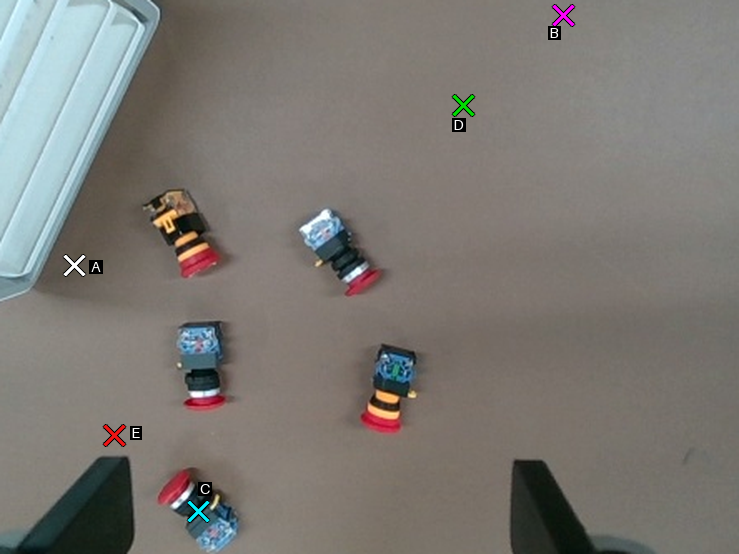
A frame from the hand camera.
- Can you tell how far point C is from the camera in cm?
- Roughly 61.0 cm.
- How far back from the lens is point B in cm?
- Roughly 57.1 cm.
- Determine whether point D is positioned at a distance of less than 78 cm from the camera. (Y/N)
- Y.
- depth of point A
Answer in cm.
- Roughly 59.7 cm.
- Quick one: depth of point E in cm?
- Roughly 62.2 cm.
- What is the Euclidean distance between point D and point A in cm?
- Roughly 38.9 cm.
